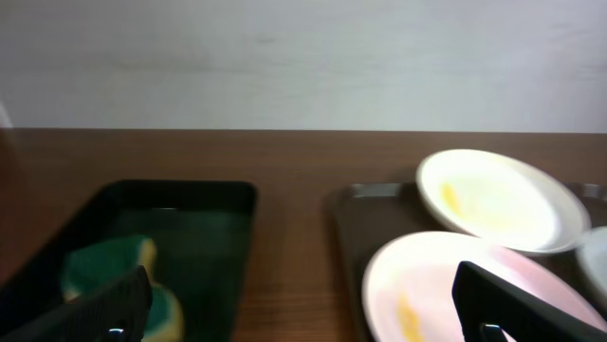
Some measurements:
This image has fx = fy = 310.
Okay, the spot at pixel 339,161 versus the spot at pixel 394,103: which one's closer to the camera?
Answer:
spot at pixel 339,161
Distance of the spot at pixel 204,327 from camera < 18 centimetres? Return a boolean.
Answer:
False
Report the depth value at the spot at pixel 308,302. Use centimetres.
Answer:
28.1
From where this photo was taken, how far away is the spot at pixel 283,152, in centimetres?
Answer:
53.8
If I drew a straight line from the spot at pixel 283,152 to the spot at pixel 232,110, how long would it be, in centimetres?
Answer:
14.4
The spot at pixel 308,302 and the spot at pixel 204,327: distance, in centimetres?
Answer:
9.2
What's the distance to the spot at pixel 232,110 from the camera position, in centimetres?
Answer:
59.6
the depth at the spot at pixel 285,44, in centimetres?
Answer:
53.6
